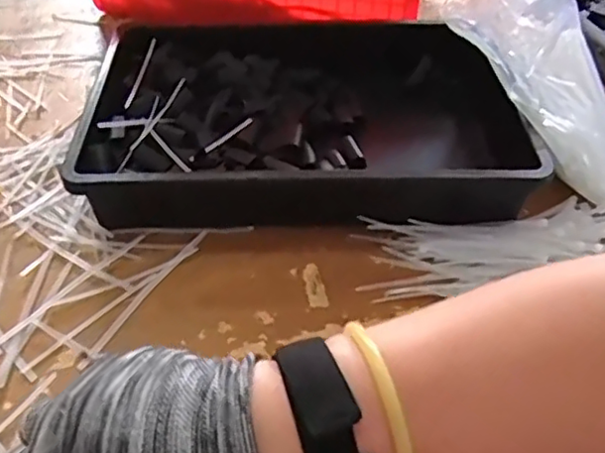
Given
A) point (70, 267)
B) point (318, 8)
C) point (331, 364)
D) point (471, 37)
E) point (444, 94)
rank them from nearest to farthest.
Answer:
point (331, 364) → point (70, 267) → point (471, 37) → point (444, 94) → point (318, 8)

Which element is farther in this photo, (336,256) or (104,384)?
(336,256)

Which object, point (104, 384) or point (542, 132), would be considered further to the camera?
point (542, 132)

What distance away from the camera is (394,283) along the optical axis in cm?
47.0

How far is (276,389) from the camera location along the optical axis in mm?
256

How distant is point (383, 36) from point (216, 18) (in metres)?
0.21

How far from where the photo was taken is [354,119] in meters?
0.59

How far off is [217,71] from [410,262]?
26.8 centimetres

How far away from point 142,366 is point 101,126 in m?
0.29

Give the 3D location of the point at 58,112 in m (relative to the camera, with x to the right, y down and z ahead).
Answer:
(-0.242, -0.113, 0.620)

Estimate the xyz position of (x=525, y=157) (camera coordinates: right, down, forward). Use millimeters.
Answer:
(174, -54, 488)

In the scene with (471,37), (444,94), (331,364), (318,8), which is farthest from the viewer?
(318,8)

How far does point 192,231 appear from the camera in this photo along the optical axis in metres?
0.51

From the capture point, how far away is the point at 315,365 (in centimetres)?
26.0

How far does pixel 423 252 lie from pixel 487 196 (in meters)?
0.06

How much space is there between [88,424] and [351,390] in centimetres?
10.6

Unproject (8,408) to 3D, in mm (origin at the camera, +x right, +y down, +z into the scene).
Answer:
(-187, 116, 398)

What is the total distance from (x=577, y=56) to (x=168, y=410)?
0.49 meters

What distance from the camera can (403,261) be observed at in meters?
0.48

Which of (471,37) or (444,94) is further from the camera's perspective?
(444,94)

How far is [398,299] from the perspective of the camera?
1.506 feet

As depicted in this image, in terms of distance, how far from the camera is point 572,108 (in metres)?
0.52

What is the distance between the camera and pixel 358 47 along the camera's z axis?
2.084 feet
